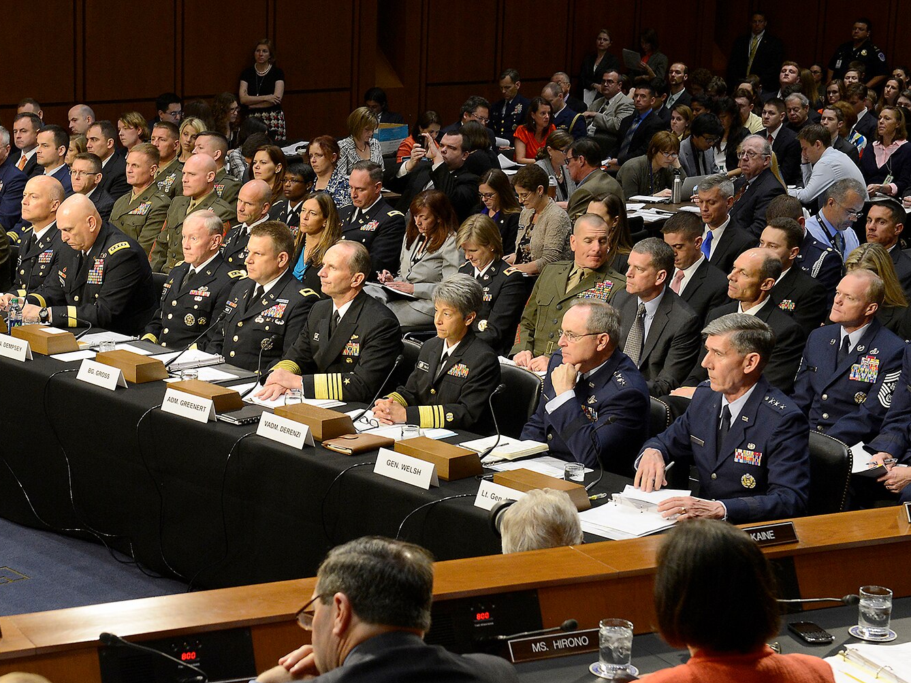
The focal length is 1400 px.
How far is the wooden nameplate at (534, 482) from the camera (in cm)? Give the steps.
Endpoints: (494, 473), (590, 505)
Actual span ≈ 27.0 cm
Apparent span = √((590 − 494)² + (505 − 473)²) = 101 px
Distance from the camera = focal length × actual span ÷ apparent span = 1400 × 27.0 ÷ 101 = 374.3 cm
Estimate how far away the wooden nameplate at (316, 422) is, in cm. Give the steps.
Endpoints: (273, 411), (355, 432)
Actual span ≈ 26.5 cm
Apparent span = √((355 − 273)² + (432 − 411)²) = 85 px
Distance from the camera = focal length × actual span ÷ apparent span = 1400 × 26.5 ÷ 85 = 436.5 cm
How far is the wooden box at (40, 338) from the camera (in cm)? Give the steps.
Endpoints: (11, 334), (78, 345)
Actual span ≈ 26.9 cm
Apparent span = √((78 − 11)² + (345 − 334)²) = 68 px
Distance from the camera = focal length × actual span ÷ apparent span = 1400 × 26.9 ÷ 68 = 553.8 cm
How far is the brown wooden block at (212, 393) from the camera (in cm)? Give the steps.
Endpoints: (168, 383), (243, 406)
Actual span ≈ 26.2 cm
Apparent span = √((243 − 168)² + (406 − 383)²) = 78 px
Distance from the camera = focal length × actual span ÷ apparent span = 1400 × 26.2 ÷ 78 = 470.3 cm
